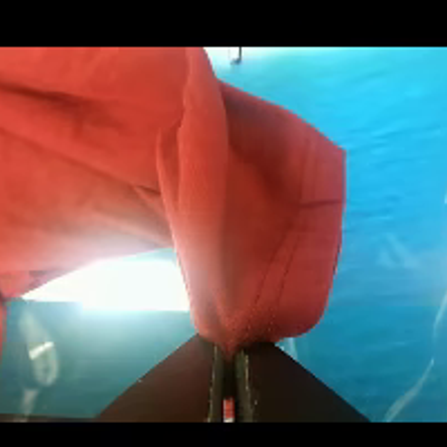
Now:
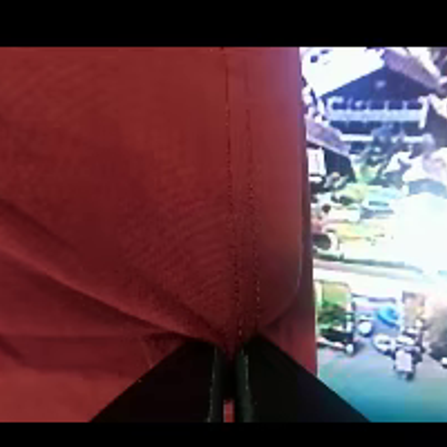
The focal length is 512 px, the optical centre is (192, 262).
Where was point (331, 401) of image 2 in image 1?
on the gripper
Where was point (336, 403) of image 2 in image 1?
on the gripper
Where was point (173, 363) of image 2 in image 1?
on the gripper
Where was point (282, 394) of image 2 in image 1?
on the gripper
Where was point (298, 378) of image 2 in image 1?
on the gripper
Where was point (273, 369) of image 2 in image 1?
on the gripper
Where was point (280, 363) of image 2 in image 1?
on the gripper
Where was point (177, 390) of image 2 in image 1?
on the gripper
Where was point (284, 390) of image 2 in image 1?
on the gripper
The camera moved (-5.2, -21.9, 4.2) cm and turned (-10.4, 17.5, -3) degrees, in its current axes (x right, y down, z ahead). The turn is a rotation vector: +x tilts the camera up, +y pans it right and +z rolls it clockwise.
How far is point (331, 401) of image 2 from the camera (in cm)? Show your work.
Same point in image 1: it moves with the camera, so can't triangulate
Depth ≈ 11.0 cm
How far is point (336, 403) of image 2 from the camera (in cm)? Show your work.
Same point in image 1: it moves with the camera, so can't triangulate
Depth ≈ 11.0 cm
